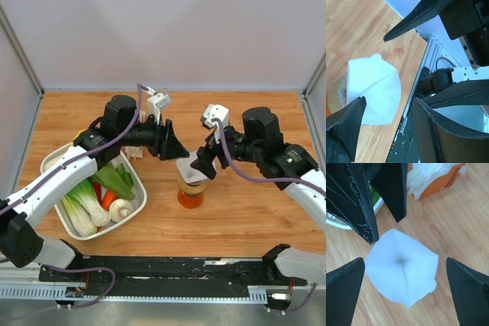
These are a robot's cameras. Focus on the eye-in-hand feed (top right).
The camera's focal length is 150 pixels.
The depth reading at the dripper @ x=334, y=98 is twenty-four centimetres.
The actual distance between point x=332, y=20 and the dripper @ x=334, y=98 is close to thirty-one centimetres.
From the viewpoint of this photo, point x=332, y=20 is forty-three centimetres away.
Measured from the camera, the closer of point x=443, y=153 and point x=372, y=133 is point x=443, y=153.
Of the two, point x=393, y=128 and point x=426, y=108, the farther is point x=393, y=128.
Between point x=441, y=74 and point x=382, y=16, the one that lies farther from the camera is point x=382, y=16.
